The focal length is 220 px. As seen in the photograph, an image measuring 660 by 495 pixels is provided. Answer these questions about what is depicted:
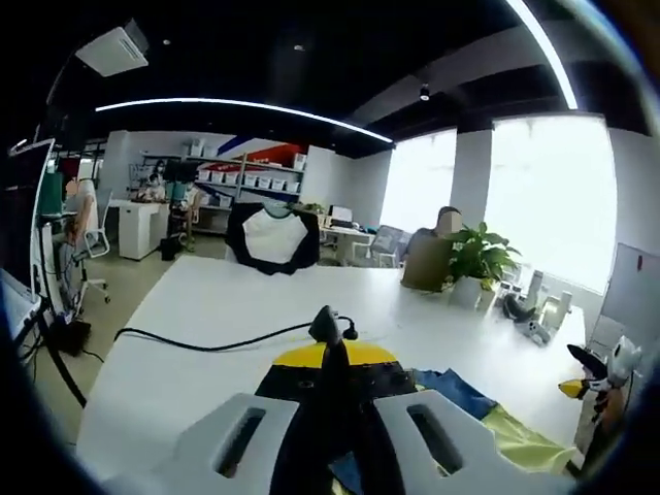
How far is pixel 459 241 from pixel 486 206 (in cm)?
194.3

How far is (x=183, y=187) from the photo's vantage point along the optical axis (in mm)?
2796

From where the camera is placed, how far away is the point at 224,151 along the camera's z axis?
14.205 feet

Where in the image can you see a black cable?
[206,349]

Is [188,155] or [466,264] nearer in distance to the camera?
[466,264]

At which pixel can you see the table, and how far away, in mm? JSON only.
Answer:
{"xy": [206, 299], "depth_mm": 505}

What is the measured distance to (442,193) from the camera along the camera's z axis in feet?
9.72

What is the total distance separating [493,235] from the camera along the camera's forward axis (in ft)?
2.44

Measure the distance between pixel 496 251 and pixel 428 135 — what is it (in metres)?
3.31

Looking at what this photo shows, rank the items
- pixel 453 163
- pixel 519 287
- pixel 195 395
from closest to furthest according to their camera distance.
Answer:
1. pixel 195 395
2. pixel 519 287
3. pixel 453 163

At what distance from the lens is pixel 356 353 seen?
0.09 metres

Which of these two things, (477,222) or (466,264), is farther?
(477,222)

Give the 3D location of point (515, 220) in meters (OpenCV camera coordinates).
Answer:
(2.018, -0.286, 1.842)

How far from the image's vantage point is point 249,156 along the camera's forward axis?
4.57 m

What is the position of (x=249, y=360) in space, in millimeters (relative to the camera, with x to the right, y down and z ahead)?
(-165, 214, 336)

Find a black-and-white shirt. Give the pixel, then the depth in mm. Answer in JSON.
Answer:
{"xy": [270, 235], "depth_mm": 1013}

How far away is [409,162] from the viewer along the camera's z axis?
370.6cm

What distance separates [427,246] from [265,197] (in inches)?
172.83

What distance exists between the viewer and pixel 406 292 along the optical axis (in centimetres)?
89.4

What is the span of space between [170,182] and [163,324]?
3.56 metres
